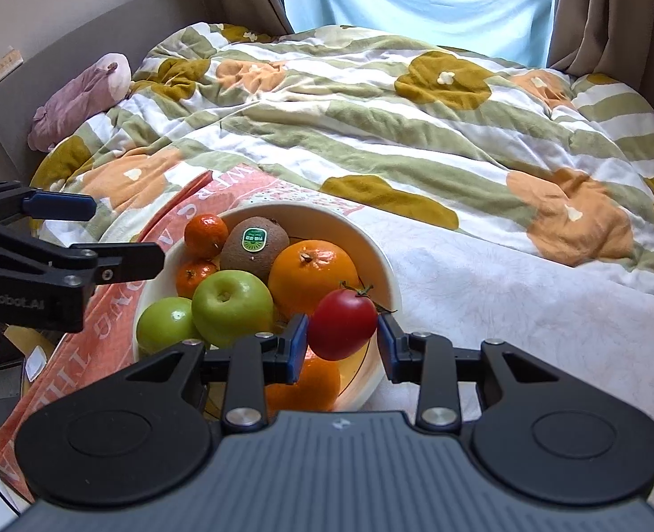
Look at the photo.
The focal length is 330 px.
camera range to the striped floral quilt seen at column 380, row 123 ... 677 mm
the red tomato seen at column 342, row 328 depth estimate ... 137 mm
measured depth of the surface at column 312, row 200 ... 351 mm
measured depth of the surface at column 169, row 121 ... 812 mm
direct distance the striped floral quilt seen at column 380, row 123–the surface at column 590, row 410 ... 720 mm
